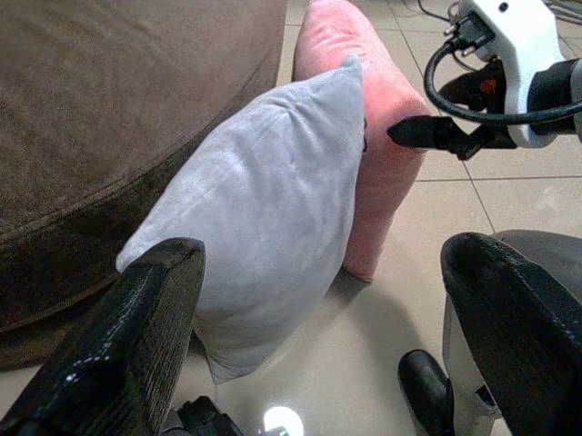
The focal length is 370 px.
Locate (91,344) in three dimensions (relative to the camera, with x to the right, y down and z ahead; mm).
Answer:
(-32, 20, 58)

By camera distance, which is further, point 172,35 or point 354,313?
point 354,313

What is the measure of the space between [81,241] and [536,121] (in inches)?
13.41

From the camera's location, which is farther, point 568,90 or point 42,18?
point 42,18

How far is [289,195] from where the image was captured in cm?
30.1

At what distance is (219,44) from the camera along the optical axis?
1.183 feet

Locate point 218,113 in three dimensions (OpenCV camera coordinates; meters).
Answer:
(-0.070, -0.099, 0.351)

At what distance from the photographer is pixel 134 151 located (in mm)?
295

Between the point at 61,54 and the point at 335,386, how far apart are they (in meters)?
0.558

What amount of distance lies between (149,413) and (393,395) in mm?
613

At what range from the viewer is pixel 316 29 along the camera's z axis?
447 millimetres

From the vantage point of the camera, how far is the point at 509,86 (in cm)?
23.9

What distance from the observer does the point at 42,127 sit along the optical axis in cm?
26.8

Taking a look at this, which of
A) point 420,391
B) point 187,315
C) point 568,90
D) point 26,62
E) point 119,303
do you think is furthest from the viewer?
point 420,391

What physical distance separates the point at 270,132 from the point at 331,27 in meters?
0.220

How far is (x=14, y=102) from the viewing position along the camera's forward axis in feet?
0.873

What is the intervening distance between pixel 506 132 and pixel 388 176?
6.00 inches

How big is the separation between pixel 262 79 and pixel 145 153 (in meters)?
0.188

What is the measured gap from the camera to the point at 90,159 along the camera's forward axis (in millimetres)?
278

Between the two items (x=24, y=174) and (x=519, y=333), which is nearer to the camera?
(x=519, y=333)

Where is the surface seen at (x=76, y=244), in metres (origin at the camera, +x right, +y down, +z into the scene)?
(-0.176, 0.021, 0.302)

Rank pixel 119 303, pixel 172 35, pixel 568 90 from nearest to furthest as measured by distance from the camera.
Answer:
pixel 119 303 → pixel 568 90 → pixel 172 35

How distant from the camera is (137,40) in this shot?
0.316 metres
